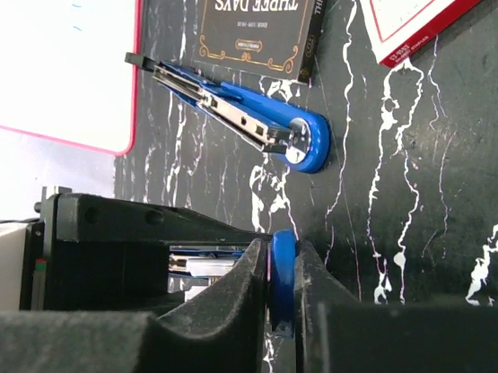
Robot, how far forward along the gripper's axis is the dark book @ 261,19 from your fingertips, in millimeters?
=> The approach depth from the fingertips to the dark book @ 261,19 is about 196 millimeters.
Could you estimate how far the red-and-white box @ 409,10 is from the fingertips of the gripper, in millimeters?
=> Measured at the fingertips, my distance to the red-and-white box @ 409,10 is 118 millimeters.
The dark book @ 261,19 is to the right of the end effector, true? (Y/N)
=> N
